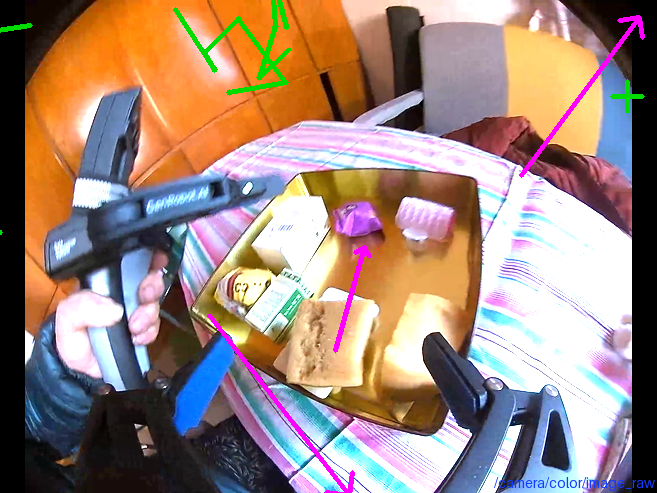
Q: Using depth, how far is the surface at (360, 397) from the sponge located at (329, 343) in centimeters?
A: ~6.8 cm
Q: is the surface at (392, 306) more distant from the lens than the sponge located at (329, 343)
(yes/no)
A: Yes
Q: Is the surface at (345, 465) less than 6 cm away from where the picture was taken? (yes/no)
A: No
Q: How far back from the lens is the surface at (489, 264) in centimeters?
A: Depth: 21.9 cm.
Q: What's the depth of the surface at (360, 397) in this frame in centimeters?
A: The camera is 18.2 cm from the surface at (360, 397).
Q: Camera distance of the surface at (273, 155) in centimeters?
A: About 60.5 cm.
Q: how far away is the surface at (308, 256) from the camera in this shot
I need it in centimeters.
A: 29.4 cm.
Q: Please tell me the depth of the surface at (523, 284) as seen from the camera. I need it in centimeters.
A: Looks like 18.6 cm.
